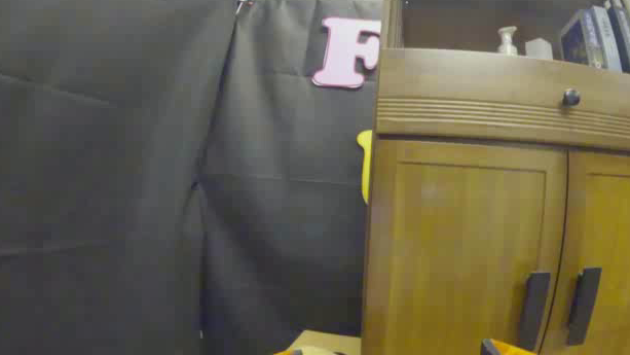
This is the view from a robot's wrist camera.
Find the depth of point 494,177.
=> 38.0 centimeters
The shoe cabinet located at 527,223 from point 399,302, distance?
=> 21.2 centimeters
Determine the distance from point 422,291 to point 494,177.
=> 19.8 centimeters
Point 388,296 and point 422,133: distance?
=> 25.0 centimeters
